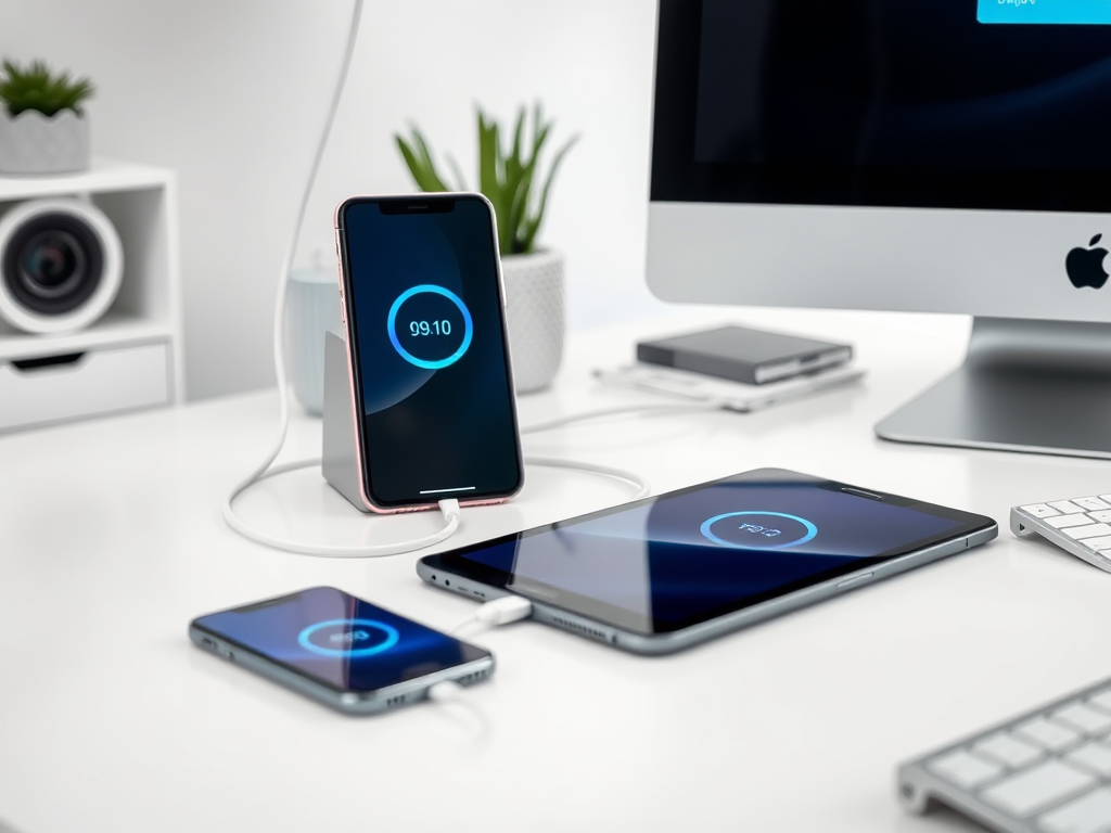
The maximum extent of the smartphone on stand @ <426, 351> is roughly 14cm.
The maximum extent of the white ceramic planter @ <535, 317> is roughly 8cm.
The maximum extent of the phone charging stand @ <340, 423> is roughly 9cm.
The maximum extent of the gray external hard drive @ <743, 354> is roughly 13cm.
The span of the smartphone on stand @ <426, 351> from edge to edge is 8cm.
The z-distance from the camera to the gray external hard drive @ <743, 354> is 121cm.
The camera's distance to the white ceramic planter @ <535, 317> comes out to 118cm.
